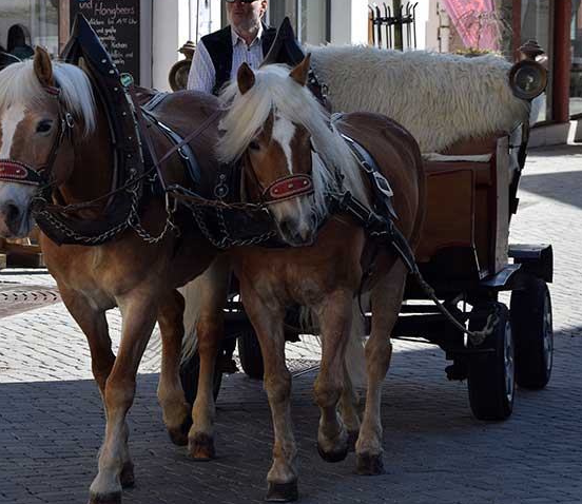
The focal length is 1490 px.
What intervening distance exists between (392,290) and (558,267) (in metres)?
7.24

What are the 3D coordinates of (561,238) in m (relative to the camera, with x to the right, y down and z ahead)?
(2.91, -0.14, 16.00)

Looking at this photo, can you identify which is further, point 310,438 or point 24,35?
point 24,35

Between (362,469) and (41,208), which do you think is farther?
(362,469)

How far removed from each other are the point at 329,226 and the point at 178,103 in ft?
3.84

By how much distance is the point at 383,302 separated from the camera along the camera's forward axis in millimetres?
7198

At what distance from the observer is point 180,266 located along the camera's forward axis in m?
6.55

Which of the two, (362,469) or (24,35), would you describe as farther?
(24,35)

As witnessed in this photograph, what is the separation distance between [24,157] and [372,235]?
5.66 feet

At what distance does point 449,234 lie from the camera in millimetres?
7835

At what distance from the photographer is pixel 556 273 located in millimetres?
13758

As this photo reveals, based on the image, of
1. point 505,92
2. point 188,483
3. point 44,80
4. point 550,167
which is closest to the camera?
point 44,80

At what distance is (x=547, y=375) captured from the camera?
9013 mm

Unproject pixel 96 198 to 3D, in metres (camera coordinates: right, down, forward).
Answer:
(-0.79, -0.22, 6.05)

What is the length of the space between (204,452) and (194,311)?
713 millimetres

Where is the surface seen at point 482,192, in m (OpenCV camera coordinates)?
(1.05, -0.33, 8.16)

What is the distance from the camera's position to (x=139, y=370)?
379 inches

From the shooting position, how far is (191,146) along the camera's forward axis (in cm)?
676

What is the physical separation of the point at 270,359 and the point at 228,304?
5.48ft

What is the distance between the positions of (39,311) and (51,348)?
139 centimetres

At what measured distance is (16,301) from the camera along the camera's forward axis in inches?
465

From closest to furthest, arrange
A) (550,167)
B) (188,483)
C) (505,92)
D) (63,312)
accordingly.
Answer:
(188,483) → (505,92) → (63,312) → (550,167)

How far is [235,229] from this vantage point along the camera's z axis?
631 centimetres
